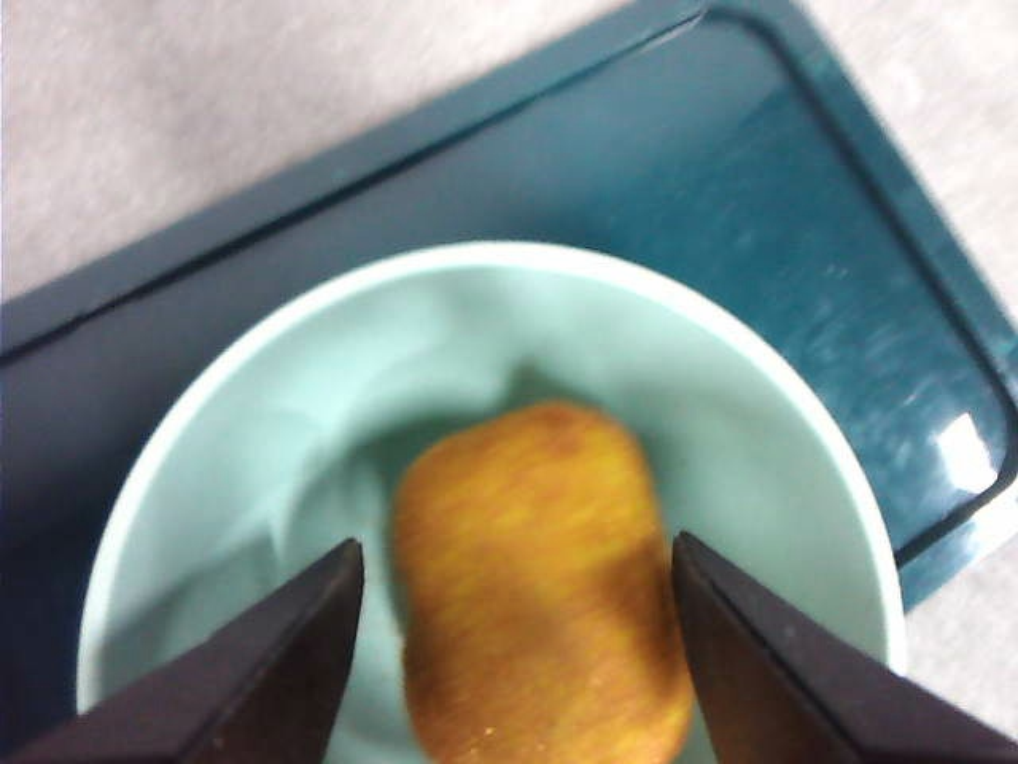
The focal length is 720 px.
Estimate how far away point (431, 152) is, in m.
0.17
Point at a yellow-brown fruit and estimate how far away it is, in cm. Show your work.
Position in the image: (538, 581)
Opposite edges: (402, 602), (668, 576)
Size in pixels = sqrt((668 - 402)^2 + (602 - 576)^2) = 267 px
True size ≈ 4.6 cm
Distance from the camera = focal length * true size / size in pixels = 720 * 4.6 / 267 = 12.4 cm
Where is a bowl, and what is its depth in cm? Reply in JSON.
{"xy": [477, 343], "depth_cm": 14.7}
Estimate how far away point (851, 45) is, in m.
0.20
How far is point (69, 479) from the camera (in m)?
0.15
